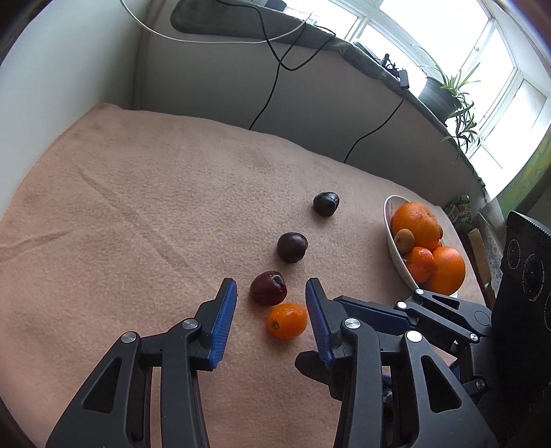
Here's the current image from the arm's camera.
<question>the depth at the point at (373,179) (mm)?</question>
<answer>349 mm</answer>
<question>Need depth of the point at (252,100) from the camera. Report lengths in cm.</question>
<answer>35.0 cm</answer>
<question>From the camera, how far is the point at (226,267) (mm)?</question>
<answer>146 mm</answer>
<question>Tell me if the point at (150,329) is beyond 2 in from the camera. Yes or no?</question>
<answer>yes</answer>
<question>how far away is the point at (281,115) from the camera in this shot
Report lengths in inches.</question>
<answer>15.0 in</answer>
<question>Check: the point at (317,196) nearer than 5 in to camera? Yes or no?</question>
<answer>no</answer>
